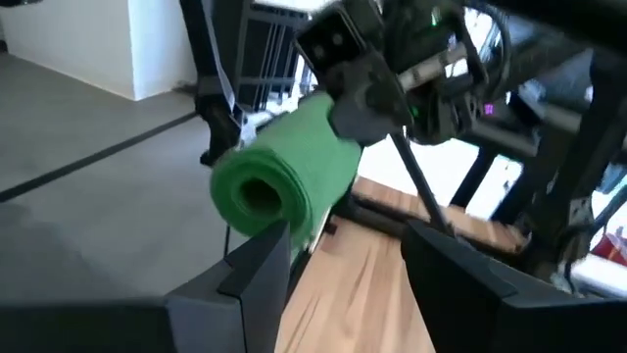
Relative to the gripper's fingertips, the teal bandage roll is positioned 1 in to the left, 0 in up and 1 in forward.
